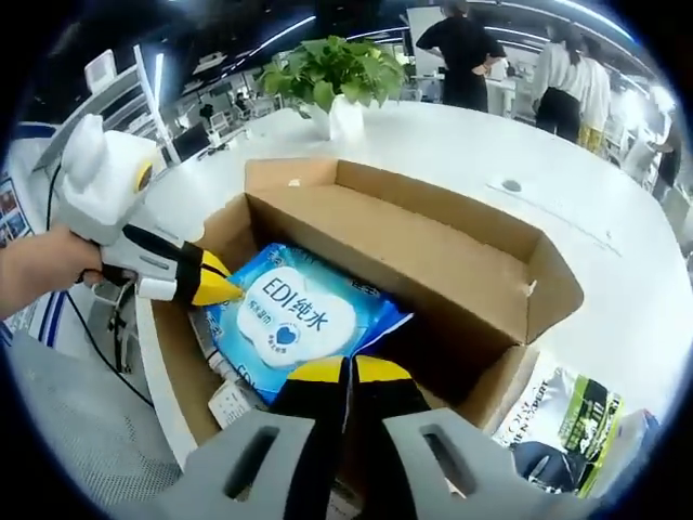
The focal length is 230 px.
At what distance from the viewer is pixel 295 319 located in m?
0.16

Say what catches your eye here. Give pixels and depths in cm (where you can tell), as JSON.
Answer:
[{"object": "wipes pack", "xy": [291, 319], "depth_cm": 15.8}, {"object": "table", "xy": [563, 228]}, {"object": "potted green plant", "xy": [336, 70], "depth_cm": 39.0}, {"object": "shoe box", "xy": [433, 271], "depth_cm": 13.1}]

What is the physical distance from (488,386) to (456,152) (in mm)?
463

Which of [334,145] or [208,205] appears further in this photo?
[334,145]

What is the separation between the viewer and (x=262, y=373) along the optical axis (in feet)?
0.45

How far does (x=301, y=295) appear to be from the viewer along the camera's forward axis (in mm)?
172

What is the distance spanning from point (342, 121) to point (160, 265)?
0.55 metres

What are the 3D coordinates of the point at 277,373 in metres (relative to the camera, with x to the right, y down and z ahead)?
(-0.047, 0.078, 0.134)

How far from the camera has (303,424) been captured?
0.184ft

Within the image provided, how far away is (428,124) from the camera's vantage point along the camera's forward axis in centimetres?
56.6

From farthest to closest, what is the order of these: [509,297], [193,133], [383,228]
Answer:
1. [193,133]
2. [383,228]
3. [509,297]

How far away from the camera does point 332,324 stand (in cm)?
14.7

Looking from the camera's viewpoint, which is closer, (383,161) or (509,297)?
(509,297)

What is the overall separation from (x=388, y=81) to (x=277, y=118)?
0.95m

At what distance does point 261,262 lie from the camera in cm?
21.1

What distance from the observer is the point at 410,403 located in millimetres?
65

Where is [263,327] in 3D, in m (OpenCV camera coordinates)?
(-0.063, 0.054, 0.158)

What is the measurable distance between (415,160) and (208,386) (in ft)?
1.52
